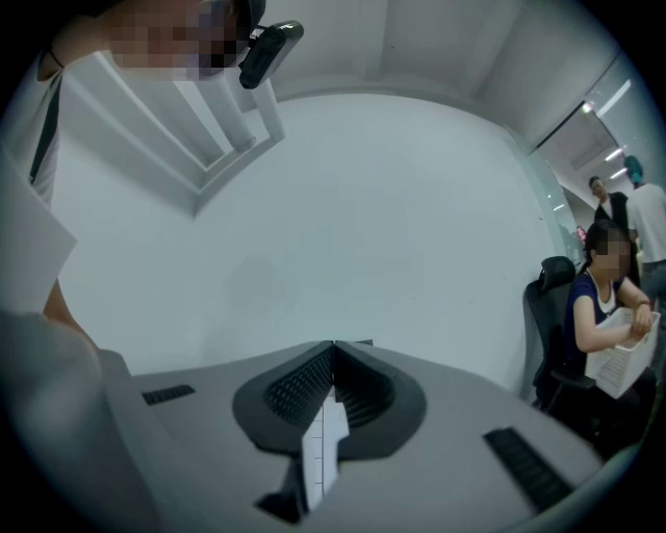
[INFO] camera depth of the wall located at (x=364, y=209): 60.4 centimeters
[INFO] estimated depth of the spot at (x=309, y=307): 54.3 centimeters
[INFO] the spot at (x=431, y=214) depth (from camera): 59.2 centimeters
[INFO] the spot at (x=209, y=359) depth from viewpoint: 51.2 centimeters
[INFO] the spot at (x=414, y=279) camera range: 54.7 centimeters
